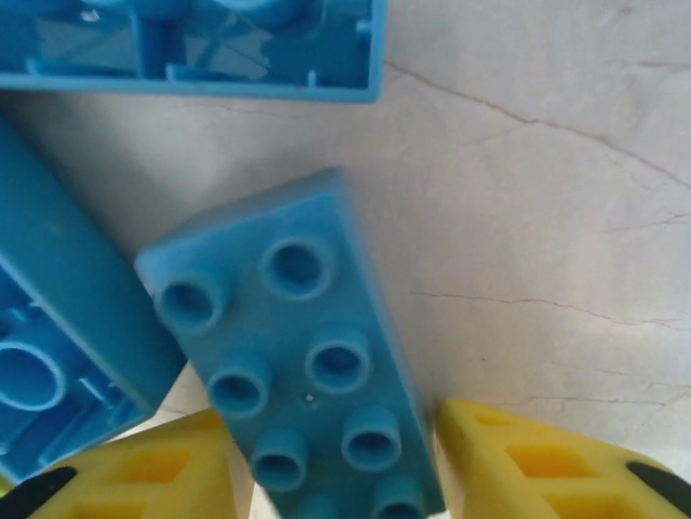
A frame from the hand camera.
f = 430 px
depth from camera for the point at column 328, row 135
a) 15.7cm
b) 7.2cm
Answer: b) 7.2cm
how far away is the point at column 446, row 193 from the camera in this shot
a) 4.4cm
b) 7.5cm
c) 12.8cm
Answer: b) 7.5cm
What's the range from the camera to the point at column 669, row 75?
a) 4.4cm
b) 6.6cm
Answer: b) 6.6cm
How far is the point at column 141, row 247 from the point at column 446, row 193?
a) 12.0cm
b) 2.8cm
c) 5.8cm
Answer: c) 5.8cm
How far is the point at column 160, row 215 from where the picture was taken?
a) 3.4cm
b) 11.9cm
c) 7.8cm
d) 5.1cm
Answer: c) 7.8cm
